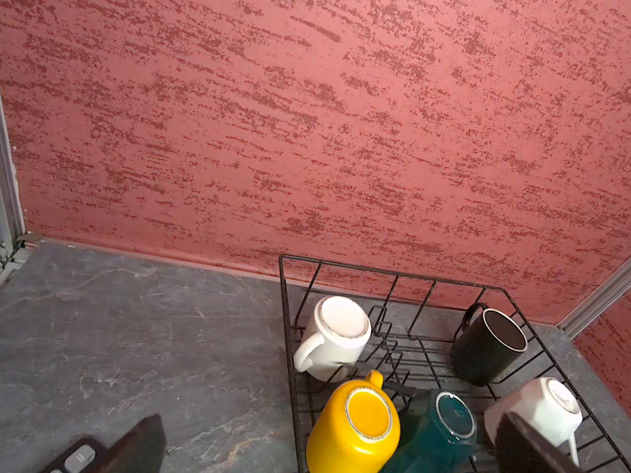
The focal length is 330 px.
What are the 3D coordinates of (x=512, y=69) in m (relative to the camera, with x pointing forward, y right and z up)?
(0.460, 0.276, 0.218)

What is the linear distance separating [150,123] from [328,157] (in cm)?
25.1

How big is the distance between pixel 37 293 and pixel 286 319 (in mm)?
335

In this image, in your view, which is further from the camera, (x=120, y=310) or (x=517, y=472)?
(x=120, y=310)

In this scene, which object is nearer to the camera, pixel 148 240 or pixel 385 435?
pixel 385 435

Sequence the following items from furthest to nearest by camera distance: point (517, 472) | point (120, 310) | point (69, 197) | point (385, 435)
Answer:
point (69, 197) > point (120, 310) > point (385, 435) > point (517, 472)

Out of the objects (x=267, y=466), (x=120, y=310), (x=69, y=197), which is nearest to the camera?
(x=267, y=466)

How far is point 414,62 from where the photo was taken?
44.3cm

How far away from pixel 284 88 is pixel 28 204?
16.36 inches

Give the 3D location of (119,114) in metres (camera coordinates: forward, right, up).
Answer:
(0.456, -0.257, 0.150)

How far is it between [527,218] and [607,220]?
191mm

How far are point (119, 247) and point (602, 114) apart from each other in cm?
81.1

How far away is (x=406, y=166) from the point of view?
536 millimetres

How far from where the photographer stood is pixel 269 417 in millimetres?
435

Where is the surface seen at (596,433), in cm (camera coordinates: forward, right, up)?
(60.0, 52.7, -34.5)

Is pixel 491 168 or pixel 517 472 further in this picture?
pixel 491 168

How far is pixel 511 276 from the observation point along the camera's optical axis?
0.73 metres

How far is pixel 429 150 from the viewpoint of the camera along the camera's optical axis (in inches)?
20.55

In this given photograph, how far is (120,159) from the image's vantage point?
49.2cm

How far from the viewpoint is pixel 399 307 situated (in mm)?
681

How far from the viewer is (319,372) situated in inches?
17.82

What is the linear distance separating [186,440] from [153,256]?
0.30 m

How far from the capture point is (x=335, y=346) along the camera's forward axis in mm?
424
